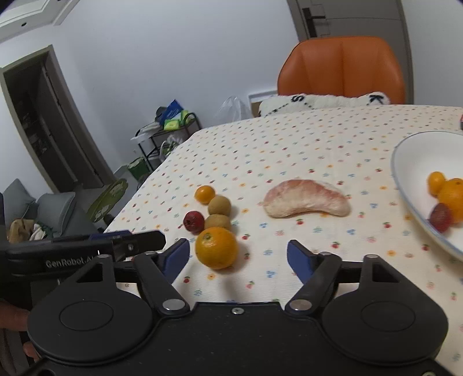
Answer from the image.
Toward which side of the frame must the big orange at (216, 247) be moved to get to the white bowl at (407, 174)? Say left or right.
Options: left | right
=> right
Hey, quick question: would the big orange at (216, 247) be narrow enough for the gripper if the fingers open to 1 inch?
Options: Yes | No
=> No
Looking from the big orange at (216, 247) in the image, is the white bowl at (407, 174) up or down?
Options: up | down
=> up
